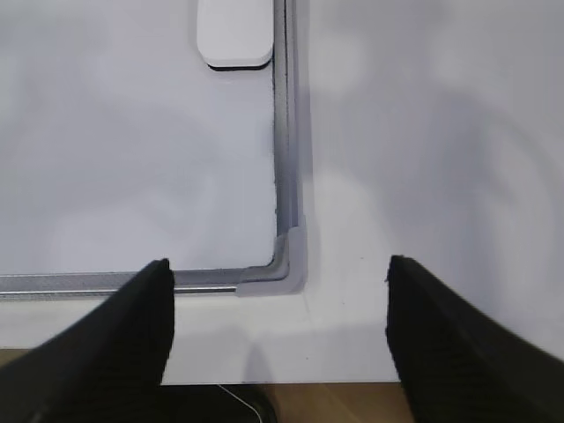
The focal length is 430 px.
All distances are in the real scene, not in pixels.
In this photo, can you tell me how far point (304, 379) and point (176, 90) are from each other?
243 mm

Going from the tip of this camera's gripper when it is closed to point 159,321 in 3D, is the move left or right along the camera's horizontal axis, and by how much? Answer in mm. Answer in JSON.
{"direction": "left", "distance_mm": 29}

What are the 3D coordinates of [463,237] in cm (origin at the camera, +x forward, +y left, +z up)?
(32.1, -13.3, -3.1)

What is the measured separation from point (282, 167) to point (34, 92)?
214 millimetres

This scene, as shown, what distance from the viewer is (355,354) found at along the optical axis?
0.296 m

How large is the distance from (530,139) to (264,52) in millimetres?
220

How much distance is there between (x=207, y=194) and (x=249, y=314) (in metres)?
0.095

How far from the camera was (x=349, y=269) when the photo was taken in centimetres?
31.4

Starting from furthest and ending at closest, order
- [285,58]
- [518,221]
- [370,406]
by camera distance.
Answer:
[285,58]
[518,221]
[370,406]

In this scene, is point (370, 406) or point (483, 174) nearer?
point (370, 406)

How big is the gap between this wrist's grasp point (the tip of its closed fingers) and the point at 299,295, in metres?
0.193

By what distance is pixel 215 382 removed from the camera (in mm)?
291

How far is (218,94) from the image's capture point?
0.357 meters

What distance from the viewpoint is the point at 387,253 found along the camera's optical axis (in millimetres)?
317

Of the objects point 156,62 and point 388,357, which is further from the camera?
point 156,62

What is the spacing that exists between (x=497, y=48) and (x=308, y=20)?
16.2 cm

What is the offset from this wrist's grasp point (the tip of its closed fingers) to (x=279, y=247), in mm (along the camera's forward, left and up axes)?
(189, 2, -12)

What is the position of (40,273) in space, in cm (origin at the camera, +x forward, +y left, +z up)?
(31.0, 17.3, -5.6)

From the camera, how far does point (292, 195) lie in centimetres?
32.7

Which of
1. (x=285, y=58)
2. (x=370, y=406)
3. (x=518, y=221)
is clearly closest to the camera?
(x=370, y=406)

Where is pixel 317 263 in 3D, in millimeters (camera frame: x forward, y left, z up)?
(316, -25, -50)

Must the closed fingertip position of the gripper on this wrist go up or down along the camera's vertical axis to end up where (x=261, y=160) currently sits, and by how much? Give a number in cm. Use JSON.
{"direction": "up", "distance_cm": 5.2}

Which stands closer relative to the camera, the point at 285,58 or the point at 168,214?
the point at 168,214

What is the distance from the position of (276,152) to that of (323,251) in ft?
0.282

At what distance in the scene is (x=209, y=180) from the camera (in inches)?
13.14

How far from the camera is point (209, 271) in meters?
0.308

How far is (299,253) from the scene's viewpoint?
12.05 inches
